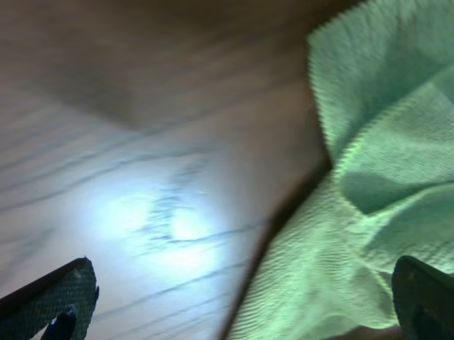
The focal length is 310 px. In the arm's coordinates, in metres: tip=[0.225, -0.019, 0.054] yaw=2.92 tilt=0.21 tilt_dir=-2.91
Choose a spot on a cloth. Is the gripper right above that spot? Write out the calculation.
Cloth: pixel (427, 65)
Going straight down, the gripper lands at: (214, 192)
Offset right in the picture ≈ 0.108 m
Offset up in the picture ≈ 0.063 m
Picture right, in the arm's axes = (cos(yaw), sin(yaw)) = (cos(2.92), sin(2.92)) = (-0.976, 0.220)
Picture up, in the arm's axes = (-sin(yaw), cos(yaw)) = (-0.220, -0.976)
Move = offset right × picture right + offset up × picture up = 0.108 × (-0.976, 0.220) + 0.063 × (-0.220, -0.976) = (-0.119, -0.038) m
Goal = tip + move = (0.225, -0.019) + (-0.119, -0.038) = (0.106, -0.057) m
Length of the move = √((-0.119)² + (-0.038)²) = 0.125 m
Lined up (within 0.02 m)? 0.125 ≥ 0.02, so no
